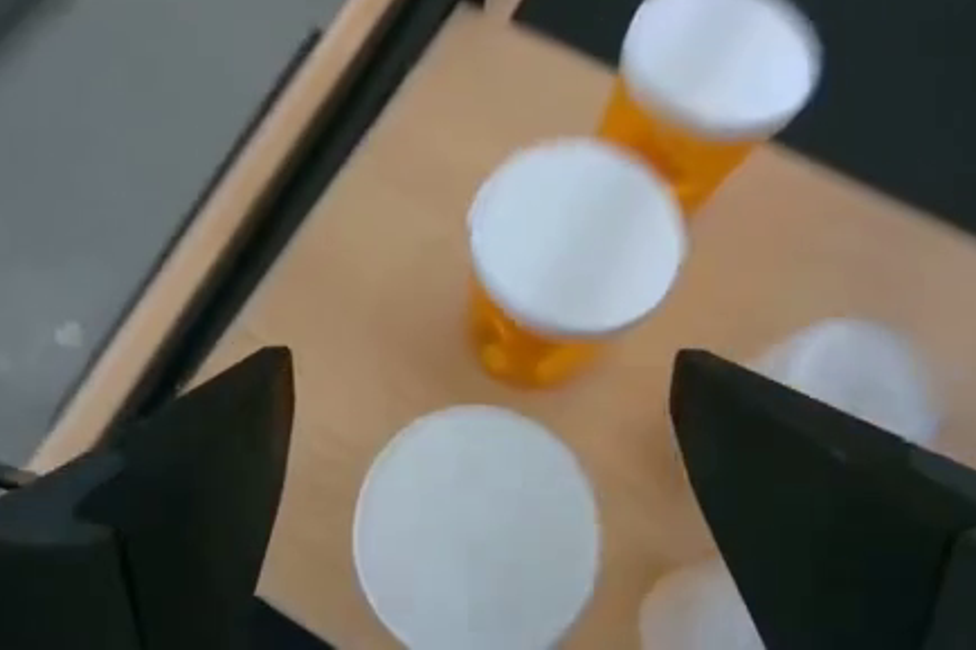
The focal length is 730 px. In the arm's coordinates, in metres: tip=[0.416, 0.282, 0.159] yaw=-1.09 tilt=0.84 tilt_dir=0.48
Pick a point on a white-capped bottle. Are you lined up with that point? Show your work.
White-capped bottle: at (480, 525)
Going straight down, the gripper lands at: (476, 426)
Offset right in the picture ≈ 0.000 m
Offset up in the picture ≈ -0.017 m
Picture right, in the arm's axes = (cos(yaw), sin(yaw)) = (cos(-1.09), sin(-1.09)) = (0.462, -0.887)
Picture up, in the arm's axes = (-sin(yaw), cos(yaw)) = (0.887, 0.462)
Move = offset right × picture right + offset up × picture up = 0.000 × (0.462, -0.887) + (-0.017) × (0.887, 0.462) = (-0.015, -0.008) m
Goal = tip + move = (0.416, 0.282) + (-0.015, -0.008) = (0.401, 0.274) m
Distance to move = √((-0.015)² + (-0.008)²) = 0.017 m
Lined up (within 0.02 m)? 0.017 < 0.02, so yes
